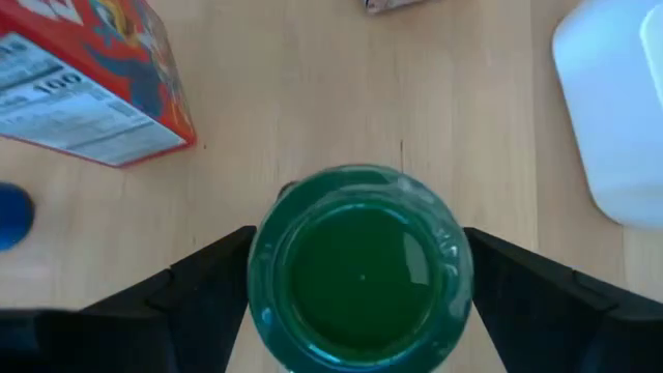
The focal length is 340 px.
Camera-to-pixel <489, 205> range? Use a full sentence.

Seen from the camera, pixel <489, 205> lies at a depth of 17.8 centimeters.

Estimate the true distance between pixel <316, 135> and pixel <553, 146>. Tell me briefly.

As the crow flies, pixel <316, 135> to pixel <553, 146> is 13.1 centimeters.

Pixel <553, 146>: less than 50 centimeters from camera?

Yes.

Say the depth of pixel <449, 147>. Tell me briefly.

By my estimate, pixel <449, 147> is 18.1 centimeters from the camera.

